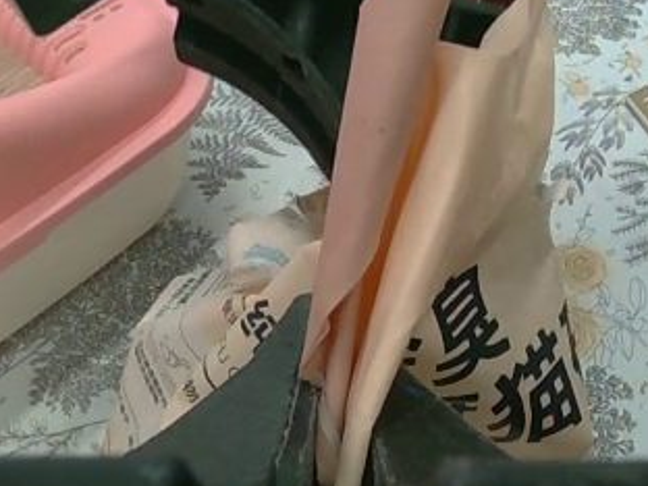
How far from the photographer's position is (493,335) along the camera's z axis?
0.543ft

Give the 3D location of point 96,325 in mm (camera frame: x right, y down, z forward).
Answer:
(-109, 39, 395)

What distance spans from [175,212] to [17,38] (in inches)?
4.66

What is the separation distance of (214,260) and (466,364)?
0.267 m

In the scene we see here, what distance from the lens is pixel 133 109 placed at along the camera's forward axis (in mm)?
356

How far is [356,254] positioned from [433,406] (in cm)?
2.0

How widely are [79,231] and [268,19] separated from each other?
19.1 cm

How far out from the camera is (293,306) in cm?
14.2

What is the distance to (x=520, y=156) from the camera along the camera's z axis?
4.80 inches

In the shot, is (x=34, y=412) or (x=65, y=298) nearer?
(x=34, y=412)

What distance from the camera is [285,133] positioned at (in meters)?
0.475

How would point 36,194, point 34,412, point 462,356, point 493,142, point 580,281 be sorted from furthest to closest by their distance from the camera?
point 580,281 → point 34,412 → point 36,194 → point 462,356 → point 493,142

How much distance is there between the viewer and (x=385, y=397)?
3.81 inches

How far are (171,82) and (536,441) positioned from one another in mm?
257

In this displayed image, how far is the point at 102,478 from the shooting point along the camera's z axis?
38 millimetres

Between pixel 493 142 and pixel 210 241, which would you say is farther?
pixel 210 241

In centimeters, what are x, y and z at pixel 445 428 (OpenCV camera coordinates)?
(1.3, 2.0, 8.8)

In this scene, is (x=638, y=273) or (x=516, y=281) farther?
(x=638, y=273)

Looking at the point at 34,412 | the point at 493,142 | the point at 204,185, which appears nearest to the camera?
the point at 493,142

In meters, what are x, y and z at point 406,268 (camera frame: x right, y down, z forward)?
(0.010, 0.003, 0.094)

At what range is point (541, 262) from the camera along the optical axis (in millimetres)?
169

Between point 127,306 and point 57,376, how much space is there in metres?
0.047

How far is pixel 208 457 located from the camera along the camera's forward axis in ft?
0.261
